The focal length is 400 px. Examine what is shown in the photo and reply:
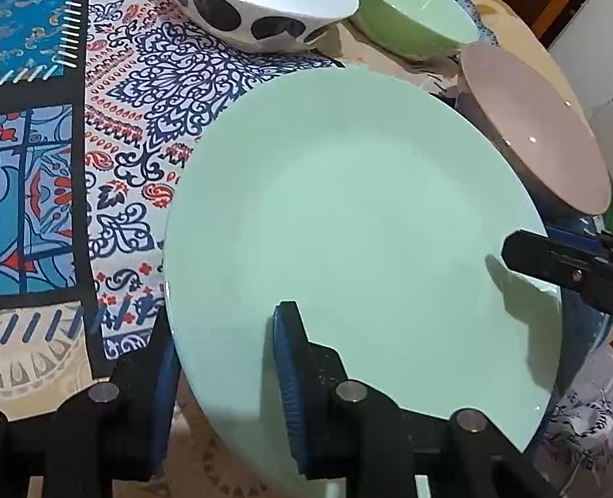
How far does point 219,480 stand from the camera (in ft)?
0.401

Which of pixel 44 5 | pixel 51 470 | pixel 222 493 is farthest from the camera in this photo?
pixel 44 5

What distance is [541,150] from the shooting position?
277mm

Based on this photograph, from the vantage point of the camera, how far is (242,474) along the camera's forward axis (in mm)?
125

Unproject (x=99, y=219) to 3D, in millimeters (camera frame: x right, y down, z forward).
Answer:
(-88, -12, 155)

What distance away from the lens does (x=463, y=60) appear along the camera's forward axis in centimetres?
22.5

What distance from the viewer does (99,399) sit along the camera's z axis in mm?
69

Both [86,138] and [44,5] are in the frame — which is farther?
[44,5]

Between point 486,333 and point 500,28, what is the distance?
0.371 metres

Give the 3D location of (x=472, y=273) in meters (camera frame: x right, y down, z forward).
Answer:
(0.070, 0.011, 0.159)

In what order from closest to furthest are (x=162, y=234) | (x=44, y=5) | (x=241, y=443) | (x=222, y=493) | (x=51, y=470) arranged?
1. (x=51, y=470)
2. (x=241, y=443)
3. (x=222, y=493)
4. (x=162, y=234)
5. (x=44, y=5)

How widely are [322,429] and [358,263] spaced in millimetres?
75

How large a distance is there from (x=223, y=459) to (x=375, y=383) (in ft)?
0.194

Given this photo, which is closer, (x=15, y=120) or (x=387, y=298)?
(x=387, y=298)

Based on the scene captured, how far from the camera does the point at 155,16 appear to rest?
0.709ft

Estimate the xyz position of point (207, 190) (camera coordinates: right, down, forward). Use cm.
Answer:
(-3.2, -1.9, 12.4)

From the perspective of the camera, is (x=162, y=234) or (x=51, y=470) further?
(x=162, y=234)

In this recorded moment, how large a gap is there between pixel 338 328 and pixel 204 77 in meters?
0.151

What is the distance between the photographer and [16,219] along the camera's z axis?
0.142m

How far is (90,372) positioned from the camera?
0.424ft

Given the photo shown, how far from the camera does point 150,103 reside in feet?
0.619

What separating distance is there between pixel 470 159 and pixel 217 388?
0.148m

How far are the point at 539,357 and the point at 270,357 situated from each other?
0.404 feet
